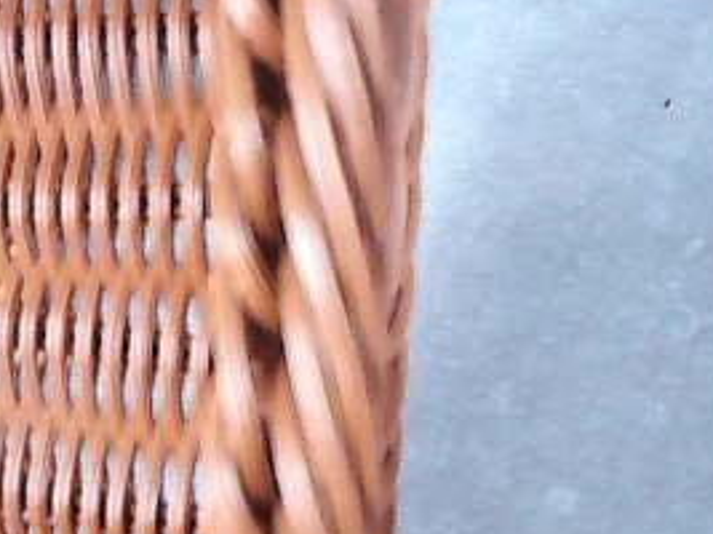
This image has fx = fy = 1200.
Depth-wise, point (263, 132) or point (57, 500): which comes first?
A. point (57, 500)
B. point (263, 132)
B
Point (268, 76) is how far from the camera?
A. 0.10 m
B. 0.07 m
A
What's the distance from my viewpoint to point (594, 161)?
A. 0.93 m
B. 0.50 m
C. 1.75 m
B
Between point (268, 76) and point (594, 161), how far is it?
A. 1.54 m
B. 0.79 m
C. 0.21 m
D. 0.41 m
D
